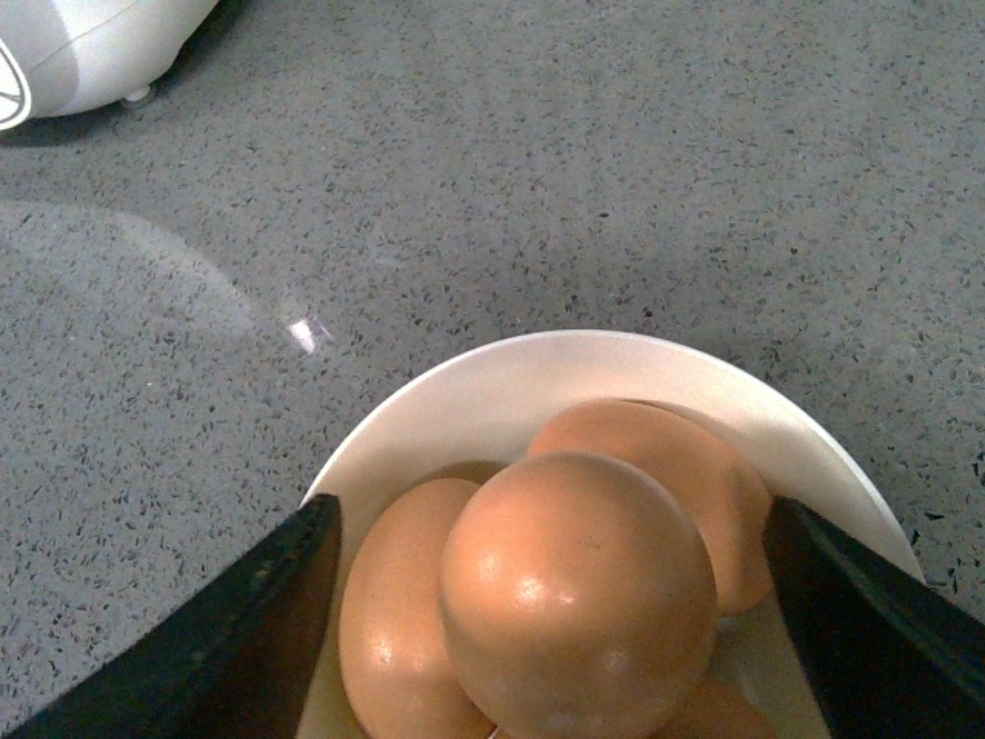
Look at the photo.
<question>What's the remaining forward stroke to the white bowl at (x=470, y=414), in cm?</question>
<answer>That'd be 4.1 centimeters.</answer>
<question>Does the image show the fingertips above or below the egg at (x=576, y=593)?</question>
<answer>In the image, the fingertips are above the egg at (x=576, y=593).</answer>
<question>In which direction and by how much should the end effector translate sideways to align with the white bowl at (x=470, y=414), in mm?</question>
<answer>13 millimeters to the left.</answer>
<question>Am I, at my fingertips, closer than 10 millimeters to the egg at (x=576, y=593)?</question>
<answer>no</answer>
